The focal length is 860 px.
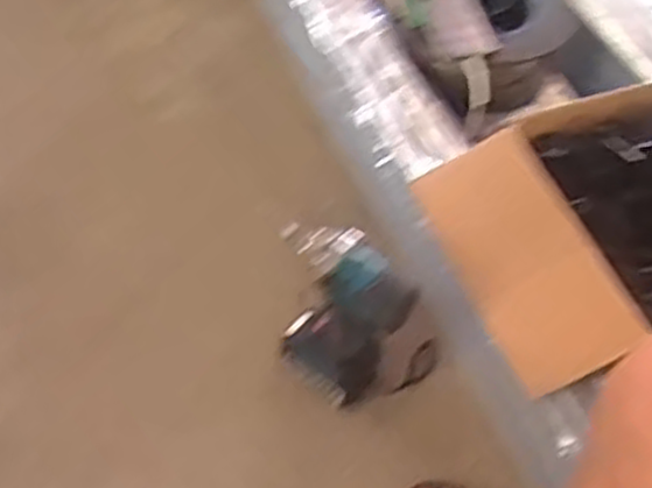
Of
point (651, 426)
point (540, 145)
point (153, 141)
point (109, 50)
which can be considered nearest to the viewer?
point (651, 426)

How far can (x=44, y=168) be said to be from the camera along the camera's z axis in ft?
4.005

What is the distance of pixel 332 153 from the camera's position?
114.9 cm

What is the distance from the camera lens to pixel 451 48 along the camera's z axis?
3.743 feet

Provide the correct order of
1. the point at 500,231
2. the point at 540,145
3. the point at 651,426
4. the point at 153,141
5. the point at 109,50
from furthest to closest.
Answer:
the point at 109,50 > the point at 153,141 > the point at 540,145 > the point at 500,231 > the point at 651,426

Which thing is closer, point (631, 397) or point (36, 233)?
point (631, 397)

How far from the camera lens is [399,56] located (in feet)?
3.768

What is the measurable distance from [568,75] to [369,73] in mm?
307

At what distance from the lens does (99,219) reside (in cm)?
117.9

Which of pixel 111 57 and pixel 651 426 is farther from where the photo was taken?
pixel 111 57

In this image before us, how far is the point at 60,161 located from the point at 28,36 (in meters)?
0.308

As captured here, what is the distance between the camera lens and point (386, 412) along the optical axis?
104.0cm

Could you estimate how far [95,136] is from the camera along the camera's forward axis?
4.128 feet

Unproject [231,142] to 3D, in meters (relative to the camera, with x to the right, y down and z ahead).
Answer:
(-0.134, -0.144, 1.205)

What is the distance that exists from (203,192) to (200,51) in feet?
0.864

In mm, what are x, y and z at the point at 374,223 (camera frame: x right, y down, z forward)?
(63, -28, 1116)

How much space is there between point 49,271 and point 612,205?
72.0 centimetres

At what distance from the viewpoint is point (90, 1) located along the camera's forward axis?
1439 mm

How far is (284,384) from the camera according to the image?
104.1cm

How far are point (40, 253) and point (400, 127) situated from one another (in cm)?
51.2

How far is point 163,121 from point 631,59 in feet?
2.187

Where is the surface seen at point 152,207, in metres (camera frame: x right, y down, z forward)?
(-0.242, -0.050, 1.178)

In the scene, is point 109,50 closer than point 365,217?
No
